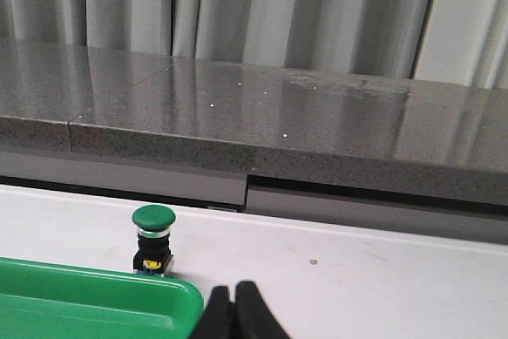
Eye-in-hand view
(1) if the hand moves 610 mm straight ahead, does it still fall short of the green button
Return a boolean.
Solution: False
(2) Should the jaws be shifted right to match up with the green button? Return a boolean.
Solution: False
